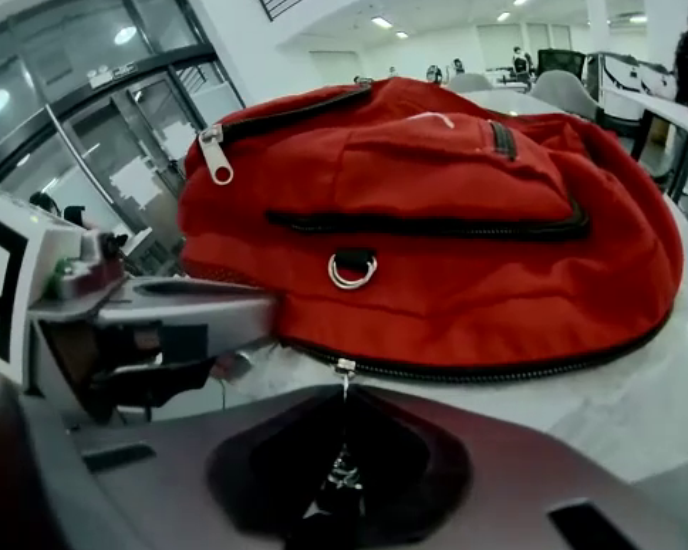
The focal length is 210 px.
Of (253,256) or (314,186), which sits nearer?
(314,186)

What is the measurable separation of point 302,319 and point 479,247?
12.0cm

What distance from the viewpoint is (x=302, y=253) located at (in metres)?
0.151

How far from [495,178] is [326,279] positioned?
0.121m

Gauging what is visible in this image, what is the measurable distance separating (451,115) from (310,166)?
0.111 metres

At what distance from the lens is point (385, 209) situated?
4.61 inches

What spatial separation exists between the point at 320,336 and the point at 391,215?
0.279ft

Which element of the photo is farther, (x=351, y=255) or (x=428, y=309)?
(x=351, y=255)

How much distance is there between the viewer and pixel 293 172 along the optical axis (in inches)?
4.97

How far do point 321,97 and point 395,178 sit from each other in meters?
0.108

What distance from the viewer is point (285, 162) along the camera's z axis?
0.126 meters

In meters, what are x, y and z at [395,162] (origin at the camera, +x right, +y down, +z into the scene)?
(0.031, -0.067, 0.117)

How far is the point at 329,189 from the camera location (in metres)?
0.124

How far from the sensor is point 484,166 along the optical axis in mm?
103

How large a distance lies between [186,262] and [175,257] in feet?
9.846

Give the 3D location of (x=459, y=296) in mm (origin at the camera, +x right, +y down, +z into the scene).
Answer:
(64, 12, 110)

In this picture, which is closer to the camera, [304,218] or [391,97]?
[304,218]

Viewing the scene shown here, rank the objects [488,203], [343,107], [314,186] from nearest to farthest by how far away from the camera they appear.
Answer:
[488,203] → [314,186] → [343,107]

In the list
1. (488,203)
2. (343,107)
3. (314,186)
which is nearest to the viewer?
(488,203)

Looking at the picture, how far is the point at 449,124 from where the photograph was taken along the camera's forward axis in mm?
121

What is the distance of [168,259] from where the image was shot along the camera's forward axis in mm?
2312

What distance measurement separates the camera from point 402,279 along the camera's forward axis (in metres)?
0.128

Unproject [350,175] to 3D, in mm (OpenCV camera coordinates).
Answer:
(4, -59, 122)
